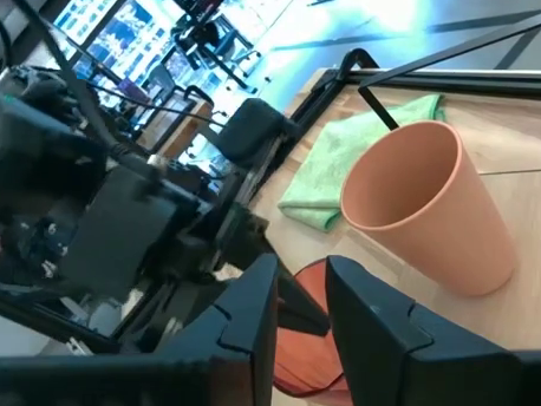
Please say distance from gripper finger tip until the tan cup at [415, 198]. -> 8.2 inches.
